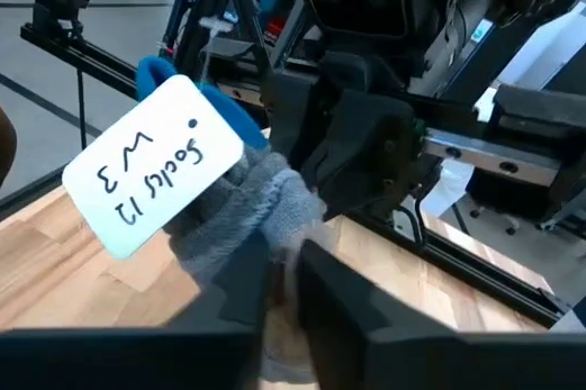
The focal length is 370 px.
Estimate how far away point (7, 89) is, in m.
1.810
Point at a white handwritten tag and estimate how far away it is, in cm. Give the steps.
Pixel: (170, 147)
Edges: (87, 219), (214, 109)
Size in the image = √((214 − 87)² + (219 − 109)²) = 168 px
True size ≈ 4.6 cm
Depth = focal length × true size / size in the image = 370 × 4.6 / 168 = 10.1 cm
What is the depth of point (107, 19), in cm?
301.7
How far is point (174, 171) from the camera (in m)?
0.097
